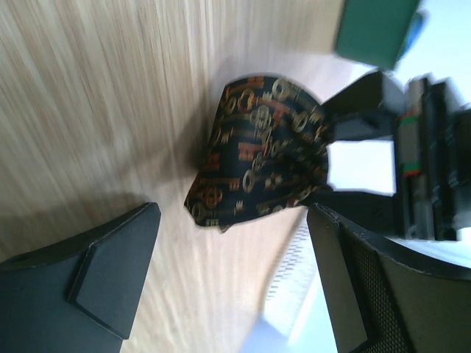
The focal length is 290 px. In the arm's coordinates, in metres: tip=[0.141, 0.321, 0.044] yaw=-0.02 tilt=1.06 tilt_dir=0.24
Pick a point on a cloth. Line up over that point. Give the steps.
Cloth: at (267, 161)
Where the gripper would land: (231, 210)
Error right in the image ≈ 0.028 m
Error up in the image ≈ 0.018 m
Image right, in the arm's axes = (cos(yaw), sin(yaw)) = (cos(-0.02), sin(-0.02)) = (1.000, -0.020)
Image up, in the arm's axes = (-sin(yaw), cos(yaw)) = (0.020, 1.000)
Move = error right · image right + error up · image up = 0.028 · (1.000, -0.020) + 0.018 · (0.020, 1.000) = (0.028, 0.017) m
Target = tip + move = (0.141, 0.321) + (0.028, 0.017) = (0.169, 0.338) m
Distance to move = √(0.028² + 0.017²) = 0.033 m
Lined up before moving (within 0.02 m)? 0.033 ≥ 0.02, so no
